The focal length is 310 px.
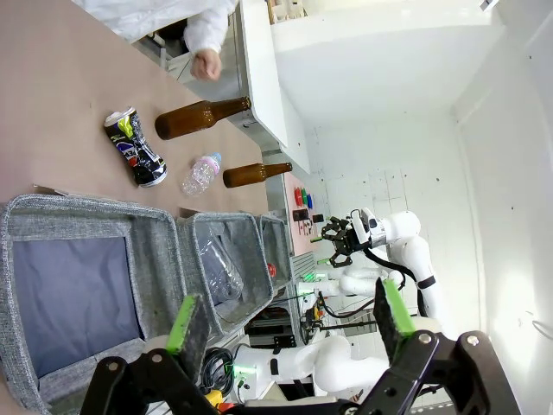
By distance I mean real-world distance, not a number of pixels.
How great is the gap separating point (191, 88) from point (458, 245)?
320.3 centimetres

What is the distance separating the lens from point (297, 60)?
207.2 centimetres

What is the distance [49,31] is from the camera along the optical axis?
0.307 metres

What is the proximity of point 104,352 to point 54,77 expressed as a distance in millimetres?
384

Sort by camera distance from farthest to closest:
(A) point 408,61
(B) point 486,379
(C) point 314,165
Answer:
(C) point 314,165 → (A) point 408,61 → (B) point 486,379

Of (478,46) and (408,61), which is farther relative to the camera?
(408,61)

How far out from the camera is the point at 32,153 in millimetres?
295

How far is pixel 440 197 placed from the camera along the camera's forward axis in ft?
10.714

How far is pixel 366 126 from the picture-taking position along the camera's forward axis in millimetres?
3543

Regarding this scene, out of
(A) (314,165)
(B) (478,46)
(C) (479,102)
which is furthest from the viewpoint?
(A) (314,165)

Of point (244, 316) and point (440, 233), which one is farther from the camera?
point (440, 233)

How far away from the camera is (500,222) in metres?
2.448

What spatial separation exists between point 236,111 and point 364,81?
2.249m

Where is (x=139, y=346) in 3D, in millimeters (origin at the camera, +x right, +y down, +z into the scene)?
(-208, 203, 415)

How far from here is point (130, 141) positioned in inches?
17.39

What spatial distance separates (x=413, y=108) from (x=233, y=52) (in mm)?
2059

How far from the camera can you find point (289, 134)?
2.565m

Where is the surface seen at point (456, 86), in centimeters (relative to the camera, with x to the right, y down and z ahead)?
(168.4, -117.8, 242.9)

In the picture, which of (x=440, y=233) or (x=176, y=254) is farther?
(x=440, y=233)

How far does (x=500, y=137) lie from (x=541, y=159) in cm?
60.5

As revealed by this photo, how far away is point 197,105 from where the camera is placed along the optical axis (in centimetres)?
55.4

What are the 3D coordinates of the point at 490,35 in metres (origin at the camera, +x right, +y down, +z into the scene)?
(1.463, -1.210, 1.533)

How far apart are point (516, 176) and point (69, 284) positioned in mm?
2802
